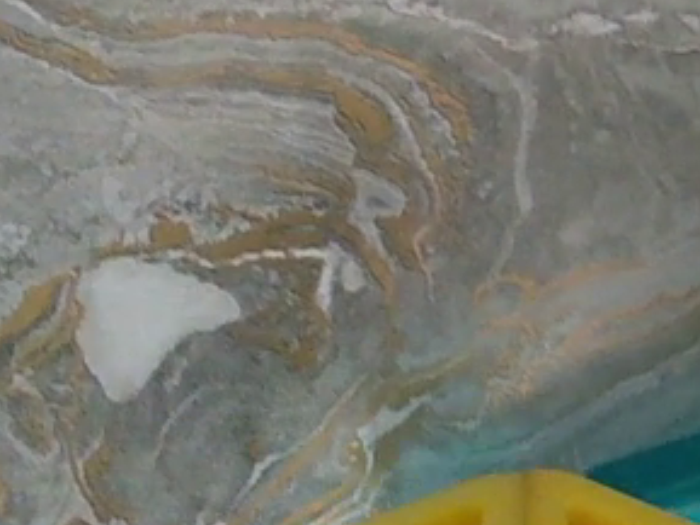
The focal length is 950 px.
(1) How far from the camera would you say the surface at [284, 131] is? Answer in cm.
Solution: 13.9
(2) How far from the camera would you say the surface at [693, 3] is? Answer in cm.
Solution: 13.8
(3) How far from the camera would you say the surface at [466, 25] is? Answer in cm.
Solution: 13.7
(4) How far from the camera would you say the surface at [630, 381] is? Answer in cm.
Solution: 14.3
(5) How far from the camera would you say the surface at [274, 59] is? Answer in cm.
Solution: 13.7
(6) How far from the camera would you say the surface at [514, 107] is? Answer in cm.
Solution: 13.9
